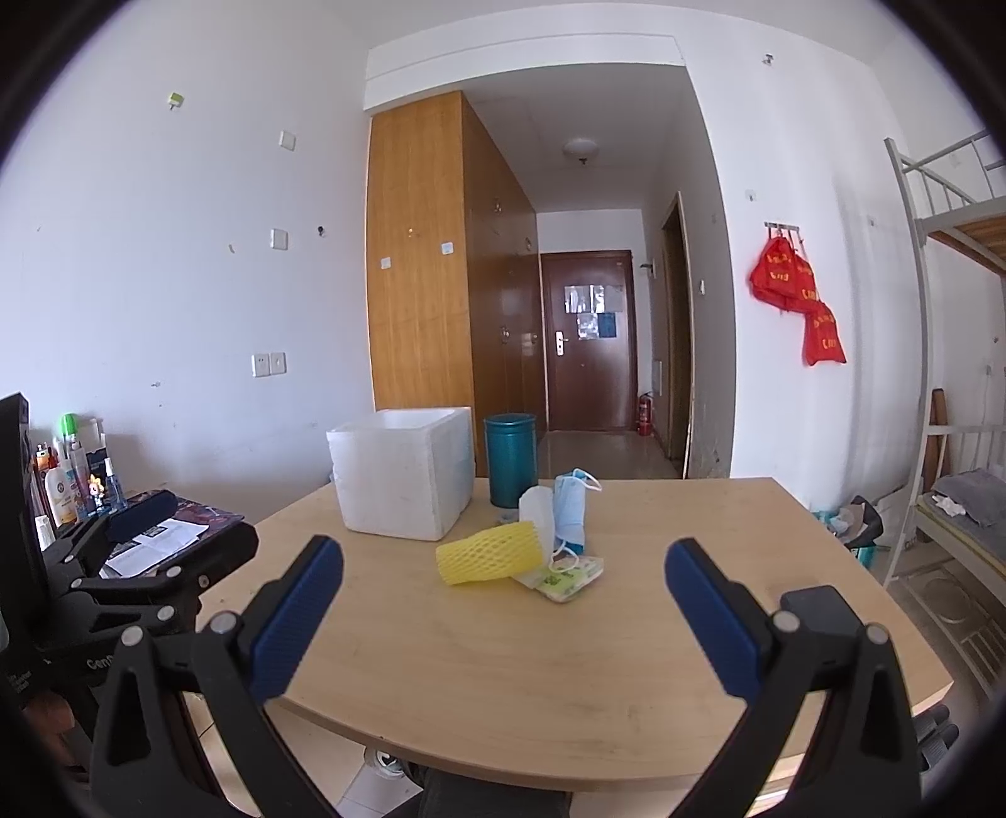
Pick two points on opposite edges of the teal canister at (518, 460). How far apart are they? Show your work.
True size: about 7.9 cm
Opposite edges: (488, 462), (536, 459)
Apparent size = sqrt((536 - 488)^2 + (462 - 459)^2) = 48 px
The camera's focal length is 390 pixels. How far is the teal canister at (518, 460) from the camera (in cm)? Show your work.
Distance from the camera = focal length * true size / apparent size = 390 * 7.9 / 48 = 64.2 cm
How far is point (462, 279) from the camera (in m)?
1.81
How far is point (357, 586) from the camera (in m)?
0.41
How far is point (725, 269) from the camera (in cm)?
149.6
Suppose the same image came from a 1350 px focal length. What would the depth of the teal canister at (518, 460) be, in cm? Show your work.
Distance from the camera = focal length * true size / apparent size = 1350 * 7.9 / 48 = 222.2 cm
